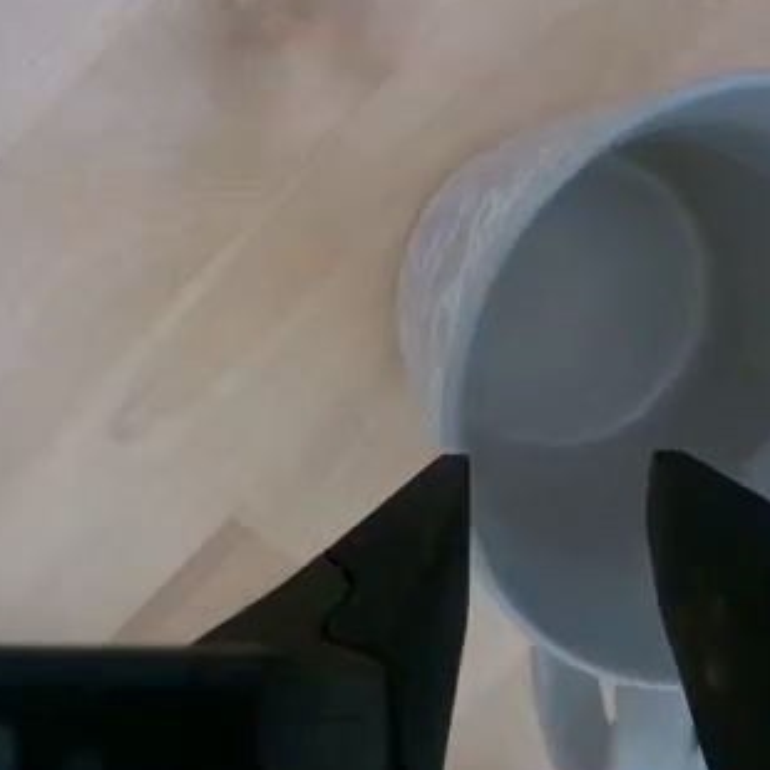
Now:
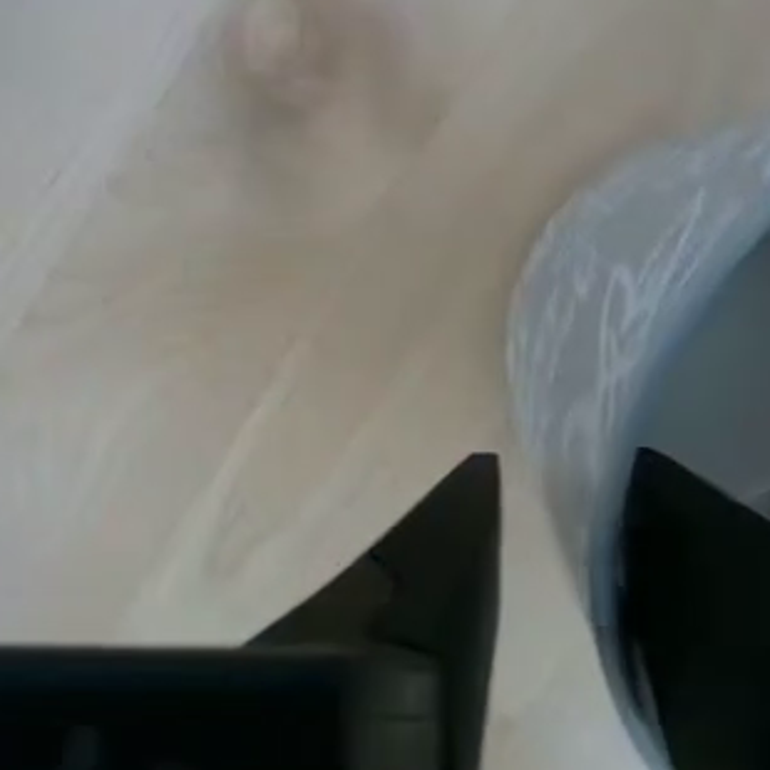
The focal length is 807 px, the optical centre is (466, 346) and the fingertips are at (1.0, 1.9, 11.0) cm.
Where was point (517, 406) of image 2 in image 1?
[409, 325]
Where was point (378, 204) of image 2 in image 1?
[323, 135]
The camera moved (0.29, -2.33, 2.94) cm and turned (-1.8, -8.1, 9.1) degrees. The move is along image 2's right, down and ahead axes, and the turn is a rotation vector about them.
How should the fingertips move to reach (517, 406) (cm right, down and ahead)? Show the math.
Match in image 1: (409, 325)
Lens distortion: small
Corrected for the turn = (409, 325) rotated by (1.8, 8.1, -9.1) degrees = (518, 300)
Parallax in y = 300 - 406 = -106 px
Pixels from centre = 300 - 346 = -46 px
Depth = (focal length * move down - pixels from centre * move ahead) / parallax = (807 * (-2.33) - (-46) * 2.94) / (-106) = (-1880.31 - (-135.24)) / (-106) = -1745.07 / (-106) = 16.5 cm
Right of the camera = (x - centre x) * depth / focal length = (517 - 466) * 16.5 / 807 = 1.0 cm
Down from the camera = (y - centre y) * depth / focal length = (406 - 346) * 16.5 / 807 = 1.2 cm
From the fingertips = (right, down, depth) - fingertips = (1.0, 1.2, 16.5) - (1.0, 1.9, 11.0) = (0.0, -0.7, 5.5) cm
Would the fingertips close on that exact spot? no
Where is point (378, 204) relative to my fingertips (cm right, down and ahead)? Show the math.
Match in image 1: (323, 135)
Lens distortion: small
Corrected for the turn = (323, 135) rotated by (1.8, 8.1, -9.1) degrees = (404, 128)
Parallax in y = 128 - 204 = -76 px
Pixels from centre = 128 - 346 = -218 px
Depth = (focal length * move down - pixels from centre * move ahead) / parallax = (807 * (-2.33) - (-218) * 2.94) / (-76) = (-1880.31 - (-640.92)) / (-76) = -1239.39 / (-76) = 16.3 cm
Right of the camera = (x - centre x) * depth / focal length = (378 - 466) * 16.3 / 807 = -1.8 cm
Down from the camera = (y - centre y) * depth / focal length = (204 - 346) * 16.3 / 807 = -2.9 cm
From the fingertips = (right, down, depth) - fingertips = (-1.8, -2.9, 16.3) - (1.0, 1.9, 11.0) = (-2.8, -4.8, 5.3) cm
Would the fingertips close on that exact spot? no
